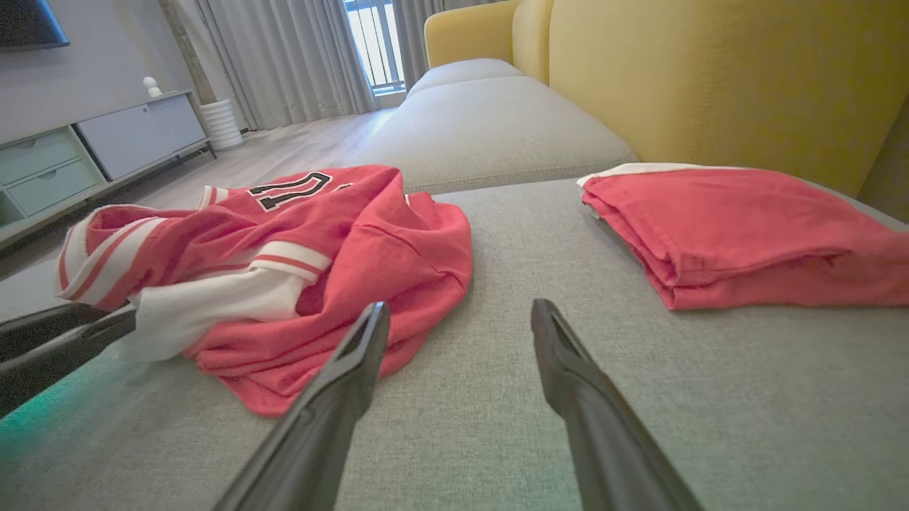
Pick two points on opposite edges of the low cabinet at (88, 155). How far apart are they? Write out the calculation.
Real span ≈ 35.8 cm
Edge pixels: (73, 123), (106, 192)
Span in the image = √((106 - 73)² + (192 - 123)²) = 76 px
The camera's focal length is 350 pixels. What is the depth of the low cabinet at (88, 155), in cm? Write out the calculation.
Depth = focal length × real span / span in the image = 350 × 35.8 / 76 = 164.9 cm
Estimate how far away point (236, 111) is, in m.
3.368
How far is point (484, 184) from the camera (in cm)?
55.6
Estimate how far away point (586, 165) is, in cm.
54.3
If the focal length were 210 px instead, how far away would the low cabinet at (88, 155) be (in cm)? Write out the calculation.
Depth = focal length × real span / span in the image = 210 × 35.8 / 76 = 98.9 cm
